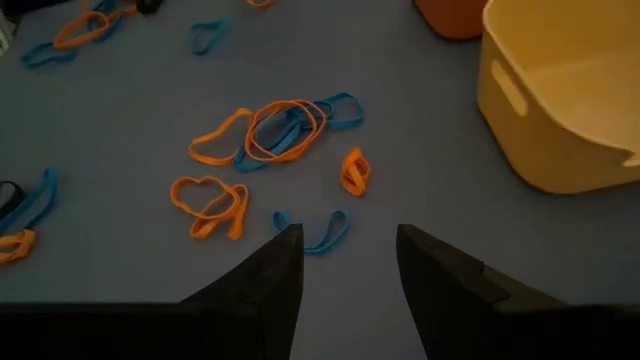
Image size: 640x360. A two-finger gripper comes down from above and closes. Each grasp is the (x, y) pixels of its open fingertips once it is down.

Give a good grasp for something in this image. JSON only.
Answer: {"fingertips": [[329, 179], [385, 173]]}

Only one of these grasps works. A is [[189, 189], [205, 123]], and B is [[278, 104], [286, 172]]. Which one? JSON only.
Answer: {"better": "B", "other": "off_balance"}

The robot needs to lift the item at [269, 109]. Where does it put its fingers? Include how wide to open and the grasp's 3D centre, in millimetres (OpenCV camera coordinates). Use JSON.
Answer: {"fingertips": [[288, 98], [312, 165]], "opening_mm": 82, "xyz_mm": [-21, -46, 289]}

